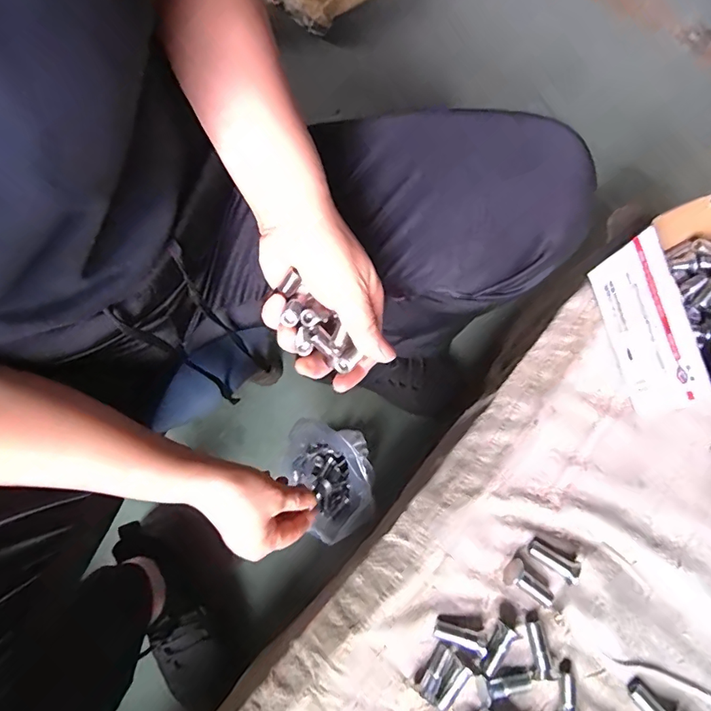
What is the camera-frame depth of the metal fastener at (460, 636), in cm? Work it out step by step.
Edges: (434, 627), (487, 650)
Real size across the line of sight ~ 4.0 cm
Size in pixels = sqrt((487 - 434)**2 + (650 - 627)**2) = 58 px
Focal length ~ 460 px
Distance from the camera = focal length * real size / size in pixels = 460 * 4.0 / 58 = 31.7 cm
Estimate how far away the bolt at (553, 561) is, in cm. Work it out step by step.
Edges: (529, 542), (578, 577)
Real size across the line of sight ~ 4.4 cm
Size in pixels = sqrt((578 - 529)**2 + (577 - 542)**2) = 60 px
Distance from the camera = focal length * real size / size in pixels = 460 * 4.4 / 60 = 33.7 cm
